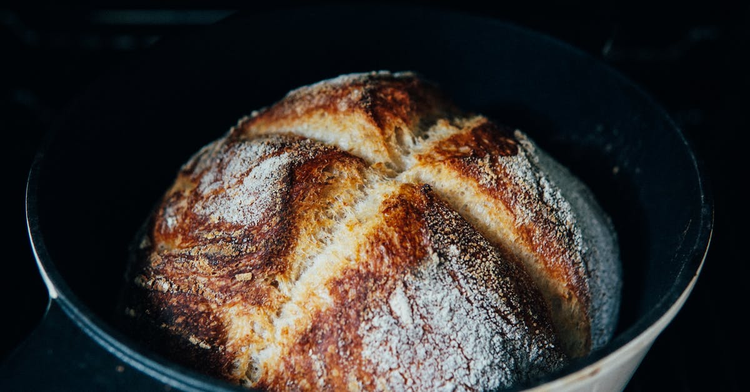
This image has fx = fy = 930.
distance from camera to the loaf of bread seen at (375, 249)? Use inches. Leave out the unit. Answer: 13.7
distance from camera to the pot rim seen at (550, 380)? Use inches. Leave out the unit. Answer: 11.7
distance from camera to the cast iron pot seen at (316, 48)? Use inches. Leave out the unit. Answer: 18.3
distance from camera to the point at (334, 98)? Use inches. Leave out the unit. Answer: 16.2
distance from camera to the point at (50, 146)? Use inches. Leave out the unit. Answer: 15.0
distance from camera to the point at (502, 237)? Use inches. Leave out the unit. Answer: 14.8
